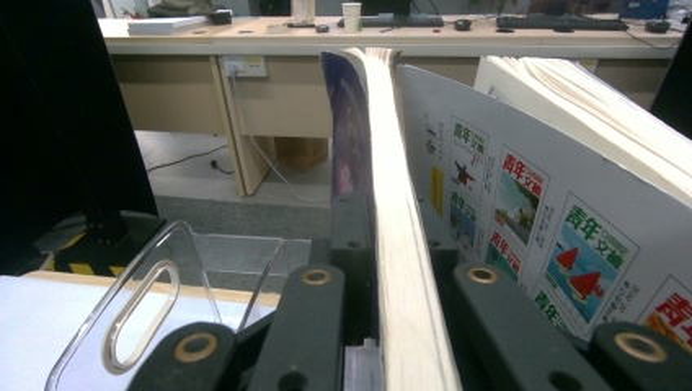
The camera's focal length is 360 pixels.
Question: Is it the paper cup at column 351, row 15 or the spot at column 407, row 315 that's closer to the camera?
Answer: The spot at column 407, row 315.

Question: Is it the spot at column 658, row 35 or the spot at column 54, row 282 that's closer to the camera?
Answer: The spot at column 54, row 282.

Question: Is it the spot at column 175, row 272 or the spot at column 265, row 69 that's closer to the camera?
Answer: The spot at column 175, row 272.

